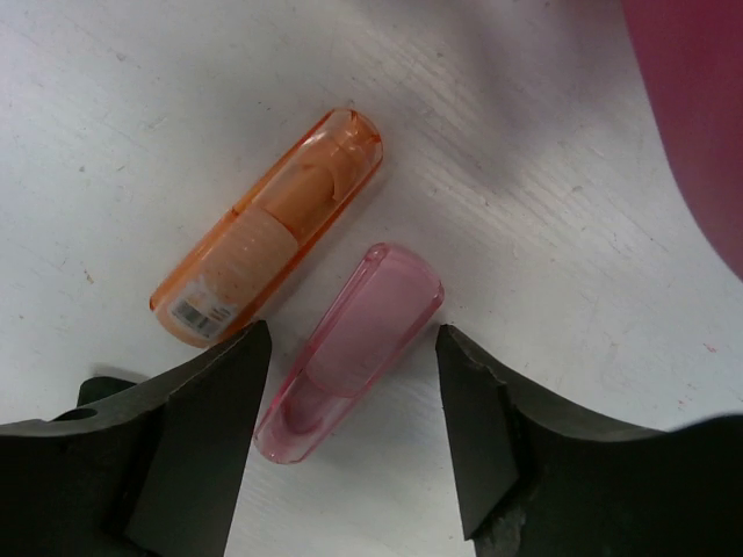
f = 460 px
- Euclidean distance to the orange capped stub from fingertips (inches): 1.8
